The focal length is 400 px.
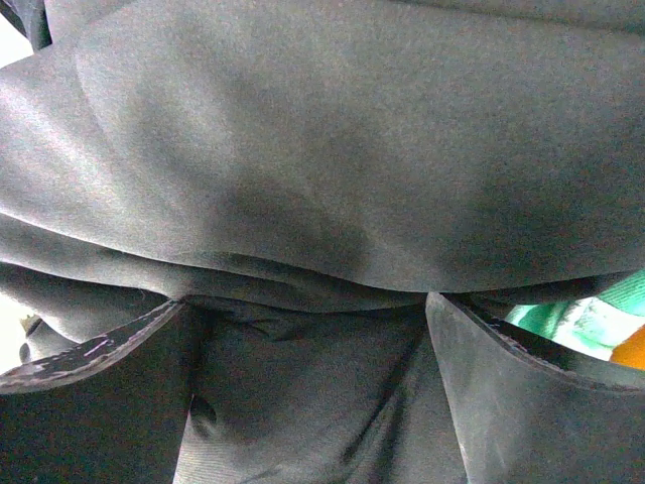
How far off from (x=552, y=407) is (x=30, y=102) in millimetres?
137

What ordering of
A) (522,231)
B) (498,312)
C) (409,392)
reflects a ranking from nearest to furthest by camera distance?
(522,231), (498,312), (409,392)

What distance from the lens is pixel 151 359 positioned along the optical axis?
95 millimetres

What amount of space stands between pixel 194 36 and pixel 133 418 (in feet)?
0.284

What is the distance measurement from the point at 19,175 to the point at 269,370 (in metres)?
0.094

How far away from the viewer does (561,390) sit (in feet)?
0.218

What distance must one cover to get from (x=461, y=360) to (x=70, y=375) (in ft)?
0.320

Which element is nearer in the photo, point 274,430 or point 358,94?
point 358,94

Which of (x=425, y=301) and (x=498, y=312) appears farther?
(x=425, y=301)

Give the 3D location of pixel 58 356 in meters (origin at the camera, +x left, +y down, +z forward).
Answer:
(0.057, 0.024, 0.084)

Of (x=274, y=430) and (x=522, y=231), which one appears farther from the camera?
(x=274, y=430)

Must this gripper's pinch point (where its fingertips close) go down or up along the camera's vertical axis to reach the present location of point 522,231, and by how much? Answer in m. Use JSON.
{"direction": "up", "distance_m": 0.023}

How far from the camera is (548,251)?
0.308 ft

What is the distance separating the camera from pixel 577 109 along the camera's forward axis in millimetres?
77

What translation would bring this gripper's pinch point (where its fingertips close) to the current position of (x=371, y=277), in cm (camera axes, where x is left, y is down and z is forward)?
(-1.5, -1.0, -3.1)

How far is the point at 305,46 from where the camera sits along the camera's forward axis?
0.084 metres

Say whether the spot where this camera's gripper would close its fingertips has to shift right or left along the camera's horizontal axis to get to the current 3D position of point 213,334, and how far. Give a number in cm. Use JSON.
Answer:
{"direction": "left", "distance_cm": 3.7}

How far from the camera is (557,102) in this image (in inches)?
3.06

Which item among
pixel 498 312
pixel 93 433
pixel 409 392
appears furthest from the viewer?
pixel 409 392

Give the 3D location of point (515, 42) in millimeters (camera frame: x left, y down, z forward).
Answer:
(-37, -40, 76)

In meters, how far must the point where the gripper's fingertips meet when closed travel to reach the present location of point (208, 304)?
0.044

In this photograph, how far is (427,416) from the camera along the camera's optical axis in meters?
0.138

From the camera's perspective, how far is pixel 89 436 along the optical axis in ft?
0.231

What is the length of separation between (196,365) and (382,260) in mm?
69

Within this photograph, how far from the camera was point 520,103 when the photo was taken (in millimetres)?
79

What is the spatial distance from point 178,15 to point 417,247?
80mm

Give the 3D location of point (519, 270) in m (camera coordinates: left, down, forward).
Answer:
(-0.049, 0.006, 0.100)
